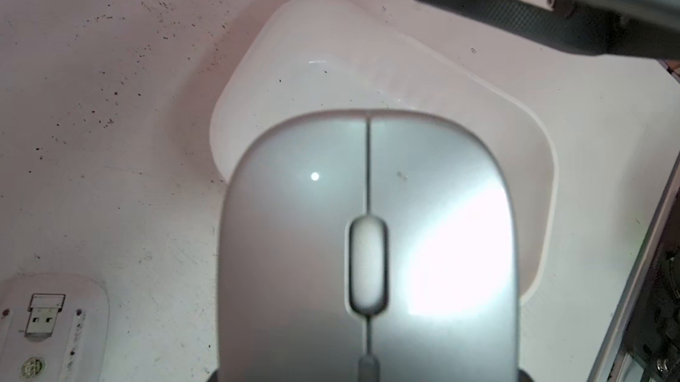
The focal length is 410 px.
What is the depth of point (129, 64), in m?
0.311
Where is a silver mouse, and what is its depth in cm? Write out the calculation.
Position in the image: (369, 290)
Endpoints: (218, 322), (517, 322)
Apparent size = 517 - 218 = 299 px
True size ≈ 5.4 cm
Distance = focal length * true size / apparent size = 410 * 5.4 / 299 = 7.4 cm
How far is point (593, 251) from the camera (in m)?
0.397
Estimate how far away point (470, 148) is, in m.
0.080
